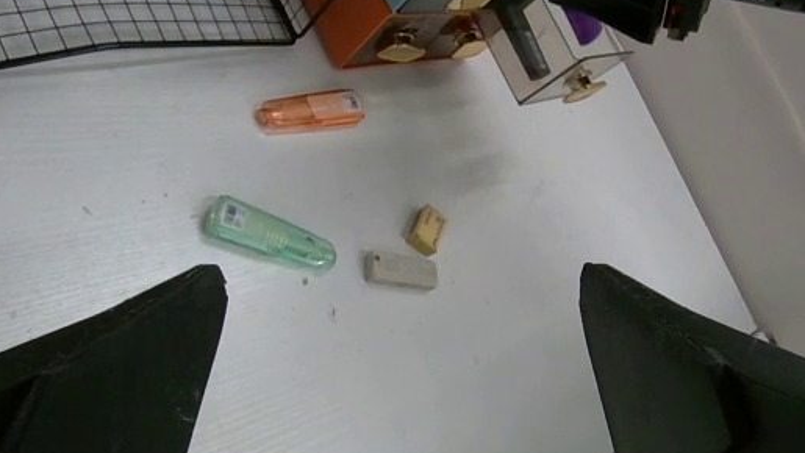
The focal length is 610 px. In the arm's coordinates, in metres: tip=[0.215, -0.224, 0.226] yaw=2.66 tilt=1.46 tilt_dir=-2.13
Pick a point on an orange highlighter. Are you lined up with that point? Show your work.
Orange highlighter: at (335, 108)
Spot straight below the gripper: (150, 430)
Gap right in the image ≈ 0.074 m
Gap up in the image ≈ 0.230 m
Image right, in the arm's axes = (cos(yaw), sin(yaw)) = (cos(2.66), sin(2.66)) = (-0.886, 0.463)
Image up, in the arm's axes = (-sin(yaw), cos(yaw)) = (-0.463, -0.886)
Move = gap right × image right + gap up × image up = 0.074 × (-0.886, 0.463) + 0.230 × (-0.463, -0.886) = (-0.172, -0.170) m
New position = tip + move = (0.215, -0.224) + (-0.172, -0.170) = (0.043, -0.394) m
Length of the move = √((-0.172)² + (-0.170)²) = 0.242 m
Lined up (within 0.02 m)? 0.242 ≥ 0.02, so no
